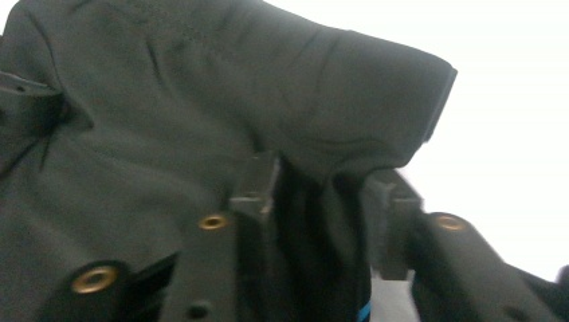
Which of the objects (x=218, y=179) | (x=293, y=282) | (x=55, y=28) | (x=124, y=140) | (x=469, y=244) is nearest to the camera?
(x=469, y=244)

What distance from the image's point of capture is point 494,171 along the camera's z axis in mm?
111

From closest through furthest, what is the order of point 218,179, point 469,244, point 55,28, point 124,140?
point 469,244 < point 218,179 < point 124,140 < point 55,28

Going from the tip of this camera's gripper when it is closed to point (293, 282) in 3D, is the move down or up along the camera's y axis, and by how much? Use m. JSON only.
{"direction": "down", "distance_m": 0.032}

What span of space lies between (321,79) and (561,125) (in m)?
0.10

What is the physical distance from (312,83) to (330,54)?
0.01m

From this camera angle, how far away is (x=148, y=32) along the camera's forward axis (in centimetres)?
15.0

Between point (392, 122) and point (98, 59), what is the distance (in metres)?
0.16

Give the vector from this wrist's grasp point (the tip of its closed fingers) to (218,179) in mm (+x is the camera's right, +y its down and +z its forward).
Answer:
(-34, 1, 1)

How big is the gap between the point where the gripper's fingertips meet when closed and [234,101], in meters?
0.04

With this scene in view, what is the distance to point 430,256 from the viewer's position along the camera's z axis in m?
0.06

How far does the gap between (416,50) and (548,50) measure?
0.240ft

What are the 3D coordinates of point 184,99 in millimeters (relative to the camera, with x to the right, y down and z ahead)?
(-45, -28, 133)

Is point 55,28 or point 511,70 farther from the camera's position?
point 55,28

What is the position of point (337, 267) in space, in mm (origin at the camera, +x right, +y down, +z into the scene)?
(17, 33, 91)

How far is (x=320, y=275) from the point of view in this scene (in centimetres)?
9.1

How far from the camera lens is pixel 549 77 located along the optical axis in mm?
122

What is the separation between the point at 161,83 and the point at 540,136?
16.4cm

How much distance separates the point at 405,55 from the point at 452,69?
18 mm

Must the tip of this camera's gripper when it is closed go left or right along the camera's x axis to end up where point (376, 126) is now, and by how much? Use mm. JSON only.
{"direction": "right", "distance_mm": 23}

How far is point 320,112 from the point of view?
109mm

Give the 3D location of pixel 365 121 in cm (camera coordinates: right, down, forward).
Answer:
(2.9, -1.4, 10.3)

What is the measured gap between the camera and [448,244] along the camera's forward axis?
61 mm

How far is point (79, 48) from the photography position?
0.539ft

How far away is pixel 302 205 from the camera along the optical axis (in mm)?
100

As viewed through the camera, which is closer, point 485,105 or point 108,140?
point 485,105

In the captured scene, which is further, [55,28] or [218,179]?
[55,28]
